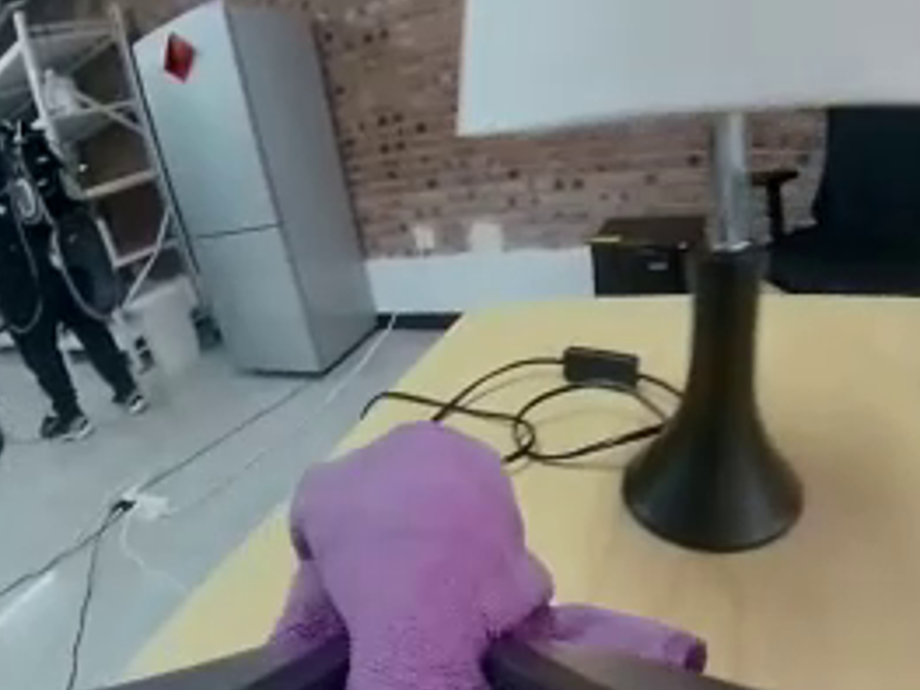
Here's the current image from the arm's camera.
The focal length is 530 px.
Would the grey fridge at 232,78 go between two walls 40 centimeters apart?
No
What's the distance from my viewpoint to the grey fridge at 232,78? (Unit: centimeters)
Maybe 167.8 centimeters.
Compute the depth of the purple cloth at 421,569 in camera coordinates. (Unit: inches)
The purple cloth at 421,569 sits about 4.0 inches away.
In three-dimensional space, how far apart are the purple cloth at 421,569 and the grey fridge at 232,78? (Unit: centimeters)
203.8 centimeters
